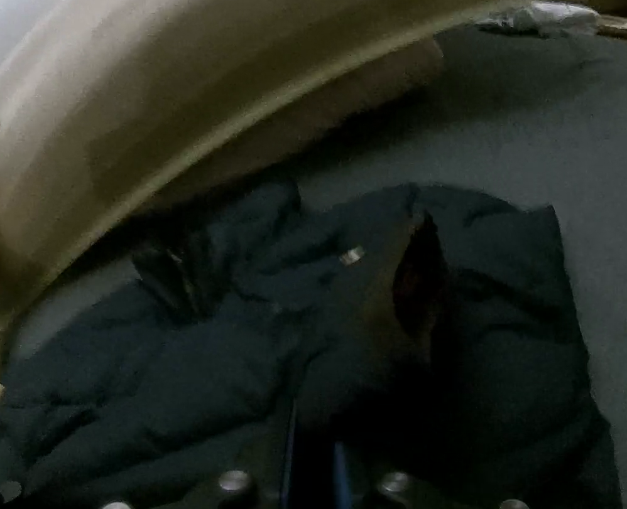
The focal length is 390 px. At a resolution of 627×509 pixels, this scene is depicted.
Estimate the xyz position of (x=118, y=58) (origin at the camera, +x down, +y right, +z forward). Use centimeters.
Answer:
(-24.5, -23.1, 38.9)

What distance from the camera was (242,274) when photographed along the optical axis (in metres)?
0.299

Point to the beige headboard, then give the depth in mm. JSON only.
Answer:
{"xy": [239, 48], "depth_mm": 380}

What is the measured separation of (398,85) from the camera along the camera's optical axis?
47.6cm

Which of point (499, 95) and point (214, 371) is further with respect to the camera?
point (499, 95)

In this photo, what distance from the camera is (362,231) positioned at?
0.862 feet

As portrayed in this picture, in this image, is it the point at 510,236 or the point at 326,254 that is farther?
the point at 326,254

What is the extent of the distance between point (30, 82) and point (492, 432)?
0.701 meters

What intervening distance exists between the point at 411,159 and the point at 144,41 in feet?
1.088

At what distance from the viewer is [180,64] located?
388 mm

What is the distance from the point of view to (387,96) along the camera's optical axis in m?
0.484

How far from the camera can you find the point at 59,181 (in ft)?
1.480

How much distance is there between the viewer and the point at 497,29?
0.679m

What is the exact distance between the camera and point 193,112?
16.31 inches

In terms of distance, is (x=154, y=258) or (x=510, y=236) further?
(x=154, y=258)

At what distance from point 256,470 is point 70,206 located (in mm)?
522

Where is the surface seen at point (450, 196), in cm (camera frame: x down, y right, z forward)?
(-4.0, 9.0, 24.7)

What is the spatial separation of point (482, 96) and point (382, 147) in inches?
6.67

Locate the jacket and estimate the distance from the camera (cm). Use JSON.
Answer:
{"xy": [190, 369], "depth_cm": 23.1}
